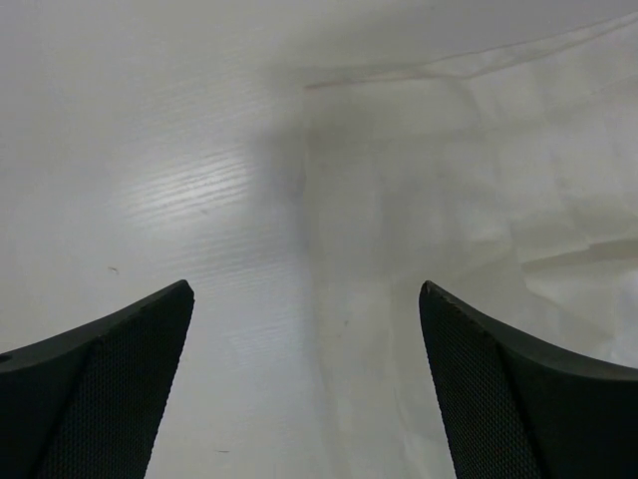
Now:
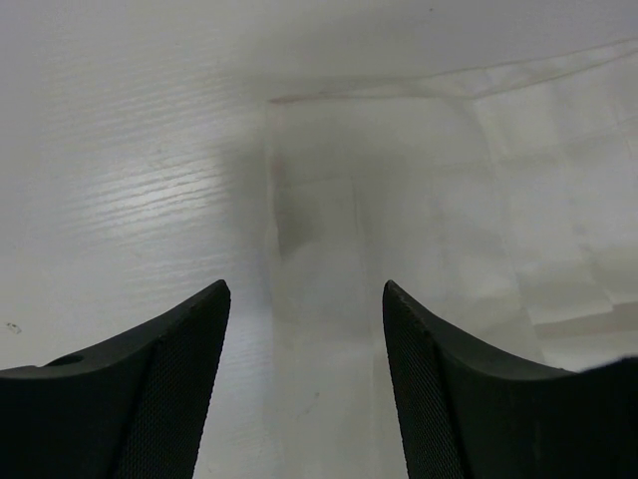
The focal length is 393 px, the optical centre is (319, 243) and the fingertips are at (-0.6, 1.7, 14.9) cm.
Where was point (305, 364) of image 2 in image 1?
[335, 300]
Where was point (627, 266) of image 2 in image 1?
[603, 212]
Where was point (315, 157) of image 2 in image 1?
[342, 131]
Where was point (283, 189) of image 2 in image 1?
[317, 159]
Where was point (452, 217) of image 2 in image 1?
[452, 176]
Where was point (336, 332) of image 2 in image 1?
[360, 273]
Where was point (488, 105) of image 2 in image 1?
[481, 83]
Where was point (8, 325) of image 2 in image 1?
[110, 269]
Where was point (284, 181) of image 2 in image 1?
[318, 152]
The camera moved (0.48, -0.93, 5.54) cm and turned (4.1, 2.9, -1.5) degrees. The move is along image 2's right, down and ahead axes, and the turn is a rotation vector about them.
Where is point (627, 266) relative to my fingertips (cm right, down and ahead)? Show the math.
Match in image 1: (603, 212)
Lens distortion: small
With the camera's turn undone = (603, 212) rotated by (-4.1, -2.9, 1.5) degrees = (573, 248)
Disparity in x = 573 - 627 = -54 px
Pixels from centre = 573 - 319 = 254 px
Depth = (focal length · move right - pixels from centre · move ahead) / disparity = (393 · 0.48 - 254 · 5.54) / (-54) = (188.64 - 1407.16) / (-54) = -1218.52 / (-54) = 22.6 cm
Right of the camera ≈ 18.0 cm
Down from the camera ≈ 1.4 cm
From the fingertips = (right, down, depth) - fingertips = (18.0, 1.4, 22.6) - (-0.6, 1.7, 14.9) = (18.6, -0.3, 7.7) cm
Between the fingers? no
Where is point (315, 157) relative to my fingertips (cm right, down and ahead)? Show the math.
Match in image 1: (342, 131)
Lens distortion: small
With the camera's turn undone = (342, 131) rotated by (-4.1, -2.9, 1.5) degrees = (324, 161)
Disparity in x = 324 - 315 = 9 px, too small to triangulate
Depth ≈ 19.7 cm
Right of the camera = (x - centre x) · depth / focal length = (315 - 319) · 19.7 / 393 = -0.2 cm
Down from the camera = (y - centre y) · depth / focal length = (157 - 243) · 19.7 / 393 = -4.3 cm
From the fingertips = (right, down, depth) - fingertips = (-0.2, -4.3, 19.7) - (-0.6, 1.7, 14.9) = (0.4, -6.0, 4.8) cm
Between the fingers? no
